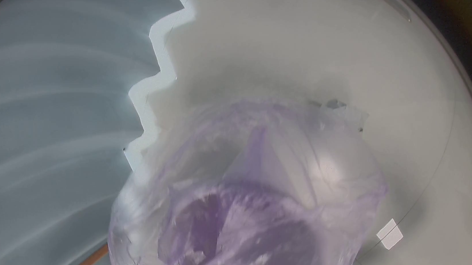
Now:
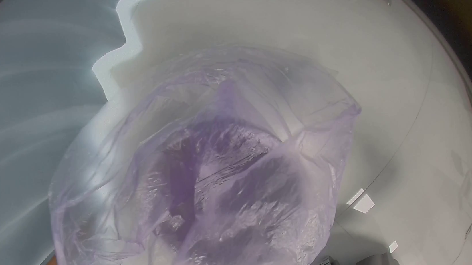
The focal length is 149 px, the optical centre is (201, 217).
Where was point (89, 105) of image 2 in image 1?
[126, 131]
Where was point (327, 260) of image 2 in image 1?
out of view
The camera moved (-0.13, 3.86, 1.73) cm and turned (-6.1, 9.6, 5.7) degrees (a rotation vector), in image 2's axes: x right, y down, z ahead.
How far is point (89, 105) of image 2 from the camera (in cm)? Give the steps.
In image 1: (126, 131)
Lens distortion: too large to triangulate
Depth ≈ 26.7 cm
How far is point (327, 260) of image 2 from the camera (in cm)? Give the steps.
In image 1: out of view, so can't triangulate
Depth ≈ 40.3 cm
